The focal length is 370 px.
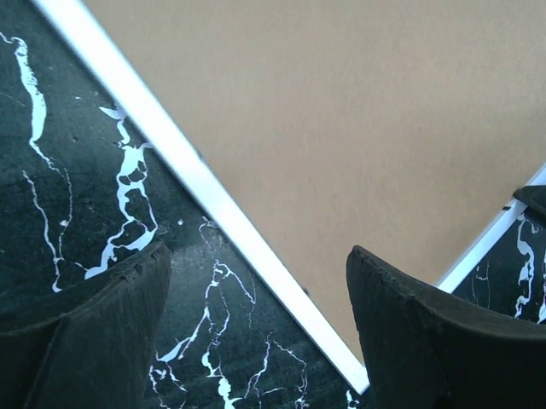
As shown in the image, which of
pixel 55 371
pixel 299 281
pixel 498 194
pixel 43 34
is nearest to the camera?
pixel 55 371

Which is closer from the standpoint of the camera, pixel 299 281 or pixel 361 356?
pixel 299 281

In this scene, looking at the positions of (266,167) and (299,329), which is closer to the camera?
(266,167)

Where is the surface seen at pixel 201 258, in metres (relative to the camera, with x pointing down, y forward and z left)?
(0.033, 0.225, 0.044)

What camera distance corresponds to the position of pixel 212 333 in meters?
0.235

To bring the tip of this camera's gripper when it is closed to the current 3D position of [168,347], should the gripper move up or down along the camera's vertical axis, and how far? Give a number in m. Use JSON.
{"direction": "down", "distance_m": 0.069}

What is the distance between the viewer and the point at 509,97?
12.01 inches

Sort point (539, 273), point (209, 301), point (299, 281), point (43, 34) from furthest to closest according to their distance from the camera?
point (539, 273) → point (299, 281) → point (209, 301) → point (43, 34)

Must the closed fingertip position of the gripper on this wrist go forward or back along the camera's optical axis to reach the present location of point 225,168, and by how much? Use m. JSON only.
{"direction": "forward", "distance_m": 0.070}

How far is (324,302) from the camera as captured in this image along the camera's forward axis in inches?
10.26

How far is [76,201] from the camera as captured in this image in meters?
0.192

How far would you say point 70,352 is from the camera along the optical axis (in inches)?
2.82

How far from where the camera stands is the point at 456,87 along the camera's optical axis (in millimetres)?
280

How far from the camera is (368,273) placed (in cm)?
12.1

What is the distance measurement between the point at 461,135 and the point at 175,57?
0.722 feet

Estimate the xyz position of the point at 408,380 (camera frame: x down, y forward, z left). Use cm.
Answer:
(4.2, 8.8, -3.2)

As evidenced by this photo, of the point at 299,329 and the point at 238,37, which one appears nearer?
the point at 238,37

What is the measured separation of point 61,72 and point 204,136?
3.07 inches

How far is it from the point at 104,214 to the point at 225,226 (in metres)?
0.070

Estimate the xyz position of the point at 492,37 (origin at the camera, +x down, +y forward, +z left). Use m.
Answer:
(-0.129, 0.288, -0.170)

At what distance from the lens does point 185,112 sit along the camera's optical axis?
20.6cm

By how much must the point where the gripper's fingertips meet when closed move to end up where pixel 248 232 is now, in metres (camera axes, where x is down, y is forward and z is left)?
(-0.002, 0.084, 0.009)

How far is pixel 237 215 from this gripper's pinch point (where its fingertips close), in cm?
8.2

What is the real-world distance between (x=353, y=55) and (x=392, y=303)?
18.7 cm

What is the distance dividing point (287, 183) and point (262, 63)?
7.3 centimetres

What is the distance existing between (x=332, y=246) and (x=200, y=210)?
94 mm

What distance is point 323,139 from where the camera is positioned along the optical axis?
0.783 feet
